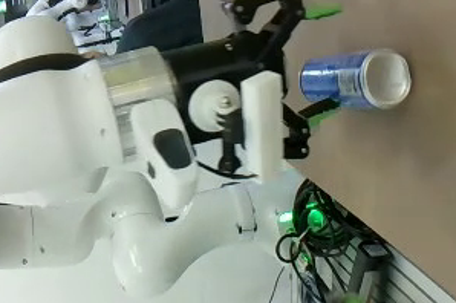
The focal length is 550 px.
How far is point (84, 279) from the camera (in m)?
2.058
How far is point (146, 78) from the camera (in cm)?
40.4
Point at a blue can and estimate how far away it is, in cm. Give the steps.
Position in the image: (366, 80)
Opposite edges: (355, 52), (355, 107)
Size in pixels = 107 - 52 = 55 px
True size ≈ 4.8 cm
Depth = focal length × true size / size in pixels = 550 × 4.8 / 55 = 48.0 cm
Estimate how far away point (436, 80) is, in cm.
41.8
